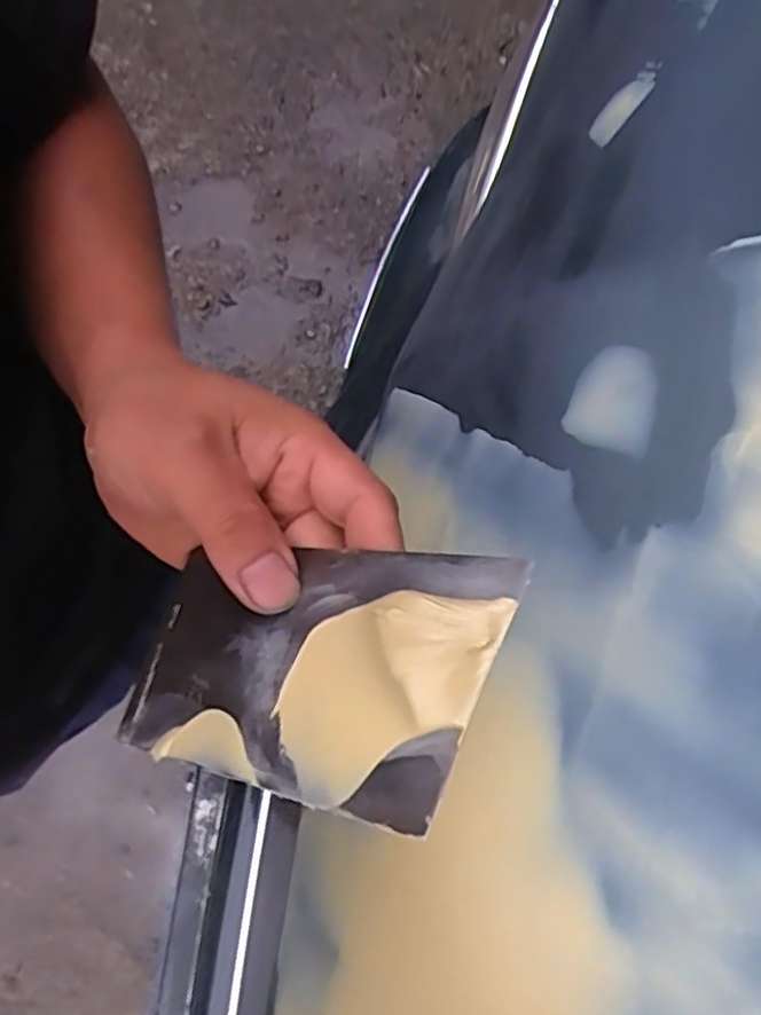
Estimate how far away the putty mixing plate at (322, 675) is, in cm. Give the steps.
Opposite edges: (170, 605), (477, 702)
True size ~ 9.4 cm
Size in the image = sqrt((477 - 170)**2 + (702 - 605)**2) = 322 px
Focal length ~ 780 px
Distance from the camera = focal length * true size / size in the image = 780 * 9.4 / 322 = 22.8 cm
